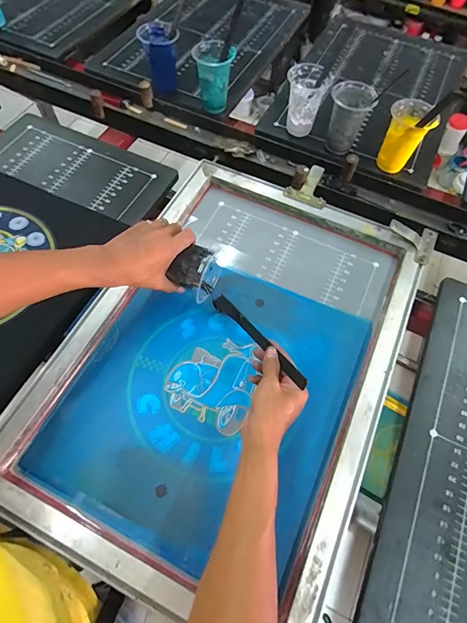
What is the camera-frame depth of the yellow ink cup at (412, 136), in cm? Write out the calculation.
Edge pixels: (428, 103), (377, 167)
Actual span parallel to the image plane ~ 16.3 cm
Span in the image = sqrt((428 - 377)**2 + (167 - 103)**2) = 82 px
Focal length ~ 360 px
Distance from the camera = focal length * actual span / span in the image = 360 * 16.3 / 82 = 71.6 cm
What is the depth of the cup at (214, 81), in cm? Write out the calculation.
Edge pixels: (219, 40), (206, 111)
Actual span parallel to the image plane ~ 16.3 cm
Span in the image = sqrt((219 - 206)**2 + (111 - 40)**2) = 72 px
Distance from the camera = focal length * actual span / span in the image = 360 * 16.3 / 72 = 81.5 cm
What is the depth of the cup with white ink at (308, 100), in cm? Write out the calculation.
Edge pixels: (306, 62), (304, 137)
Actual span parallel to the image plane ~ 16.0 cm
Span in the image = sqrt((306 - 304)**2 + (137 - 62)**2) = 75 px
Distance from the camera = focal length * actual span / span in the image = 360 * 16.0 / 75 = 76.8 cm
